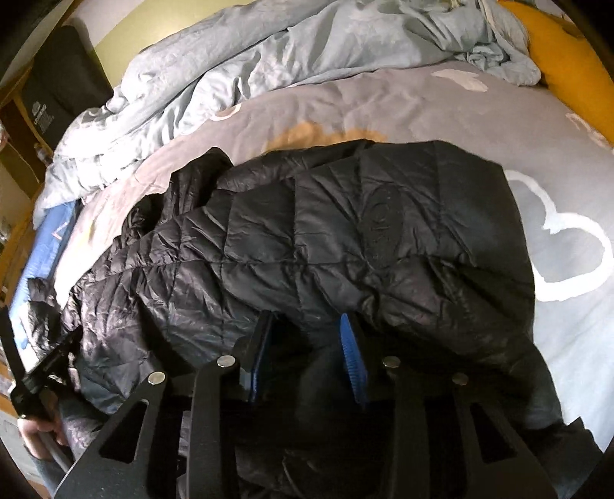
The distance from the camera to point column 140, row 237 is 22.2 cm.
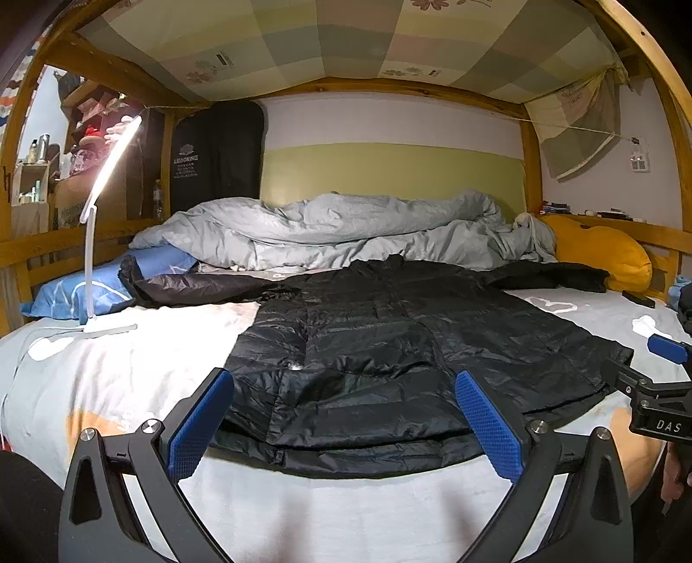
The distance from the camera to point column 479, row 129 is 114.3 cm.
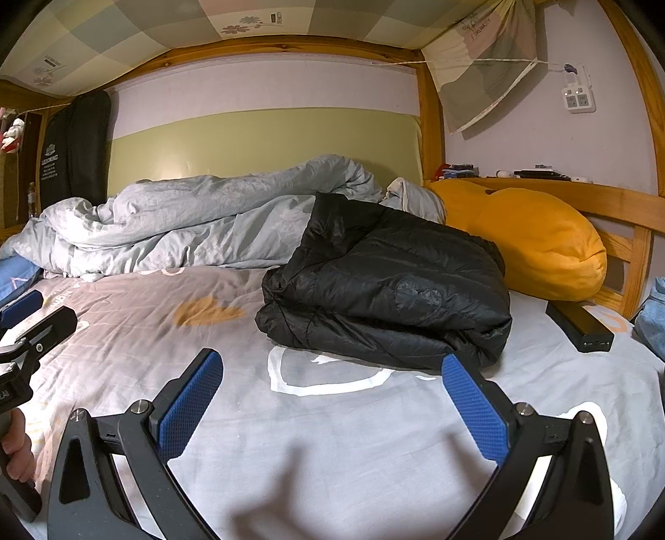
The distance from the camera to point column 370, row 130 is 103.1 cm.
